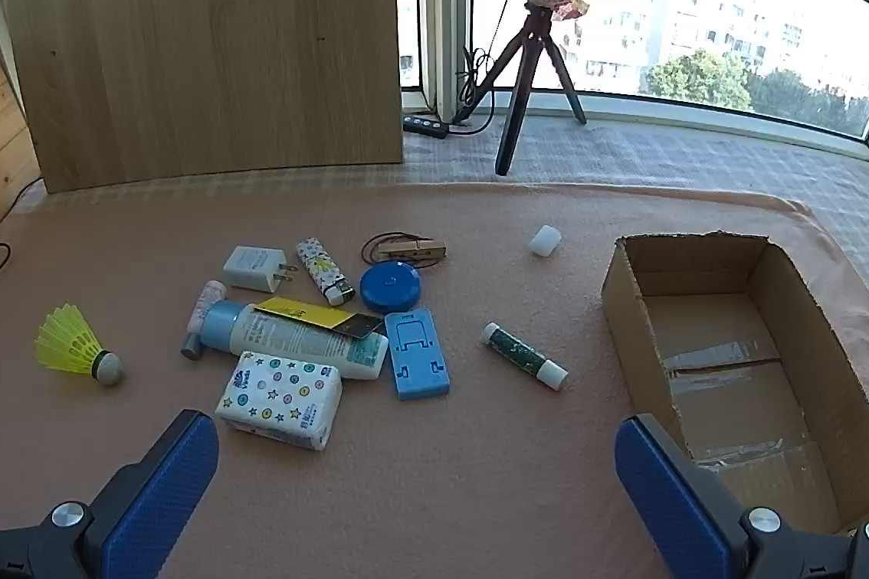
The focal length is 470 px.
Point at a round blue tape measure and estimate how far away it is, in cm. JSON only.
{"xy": [391, 287], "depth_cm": 38.1}
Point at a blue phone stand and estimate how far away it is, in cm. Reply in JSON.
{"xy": [416, 354], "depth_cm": 34.3}
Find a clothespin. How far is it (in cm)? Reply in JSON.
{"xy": [412, 250], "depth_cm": 41.2}
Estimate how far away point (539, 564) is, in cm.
23.5
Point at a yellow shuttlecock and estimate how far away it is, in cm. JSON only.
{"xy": [76, 345], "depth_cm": 31.5}
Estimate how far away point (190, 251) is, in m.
0.45
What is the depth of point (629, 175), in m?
0.52
